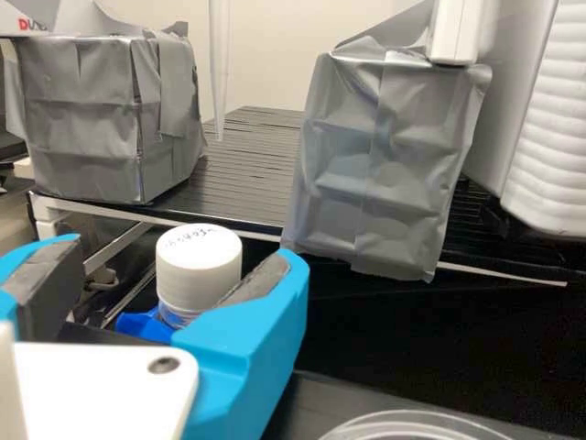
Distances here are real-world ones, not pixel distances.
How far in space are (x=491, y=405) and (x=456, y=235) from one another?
0.201m

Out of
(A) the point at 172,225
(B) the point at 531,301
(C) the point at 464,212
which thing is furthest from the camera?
(B) the point at 531,301

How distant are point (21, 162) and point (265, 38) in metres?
0.536

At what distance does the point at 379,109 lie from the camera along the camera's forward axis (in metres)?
0.206

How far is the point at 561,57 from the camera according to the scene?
181 millimetres

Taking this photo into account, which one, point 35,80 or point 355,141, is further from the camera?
point 35,80

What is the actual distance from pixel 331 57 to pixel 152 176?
163 millimetres

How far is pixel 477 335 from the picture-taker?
0.445 meters

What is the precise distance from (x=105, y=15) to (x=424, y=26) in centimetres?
22.9

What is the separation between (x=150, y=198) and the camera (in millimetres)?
297

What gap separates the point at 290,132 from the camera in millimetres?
571

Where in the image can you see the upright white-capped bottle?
(200, 257)

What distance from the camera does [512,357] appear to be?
1.384 ft

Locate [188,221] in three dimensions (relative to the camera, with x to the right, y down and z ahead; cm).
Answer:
(-7.7, 0.0, 29.5)

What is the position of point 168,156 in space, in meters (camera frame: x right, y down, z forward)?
(-0.097, -0.050, 0.313)

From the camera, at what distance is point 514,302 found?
1.596ft

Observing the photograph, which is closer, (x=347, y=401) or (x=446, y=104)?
(x=347, y=401)

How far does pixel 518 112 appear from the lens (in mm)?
211
